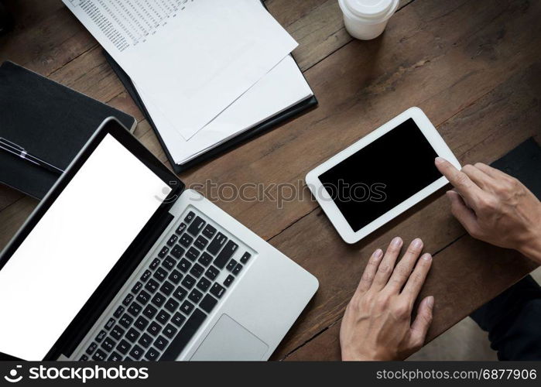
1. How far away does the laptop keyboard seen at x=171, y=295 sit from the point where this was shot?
93.9 centimeters
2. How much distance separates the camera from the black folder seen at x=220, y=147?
98.4 centimeters
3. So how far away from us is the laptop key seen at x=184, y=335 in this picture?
93.6 centimeters
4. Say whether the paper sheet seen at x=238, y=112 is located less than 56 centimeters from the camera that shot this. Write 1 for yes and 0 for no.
0
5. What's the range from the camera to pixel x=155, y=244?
94.1 centimeters
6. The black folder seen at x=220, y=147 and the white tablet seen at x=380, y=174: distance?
22.6 centimeters
